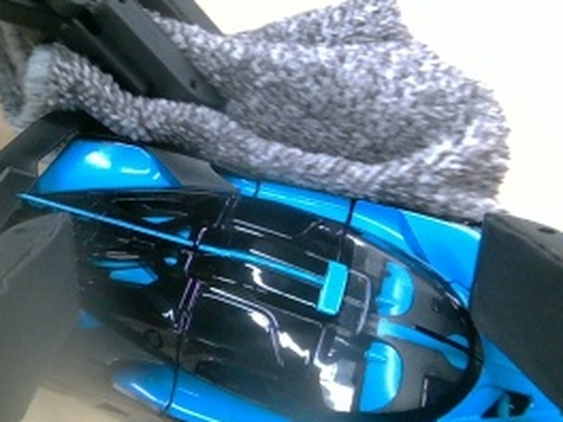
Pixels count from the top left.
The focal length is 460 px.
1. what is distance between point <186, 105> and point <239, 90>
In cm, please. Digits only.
1.4
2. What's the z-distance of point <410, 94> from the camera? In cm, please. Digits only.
11.6
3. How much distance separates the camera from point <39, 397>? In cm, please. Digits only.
11.0
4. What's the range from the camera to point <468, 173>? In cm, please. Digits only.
11.4
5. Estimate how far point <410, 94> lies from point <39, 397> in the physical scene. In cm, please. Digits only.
11.9
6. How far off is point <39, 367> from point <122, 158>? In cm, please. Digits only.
6.2
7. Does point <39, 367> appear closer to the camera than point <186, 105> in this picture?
Yes
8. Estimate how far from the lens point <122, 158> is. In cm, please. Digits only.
11.6
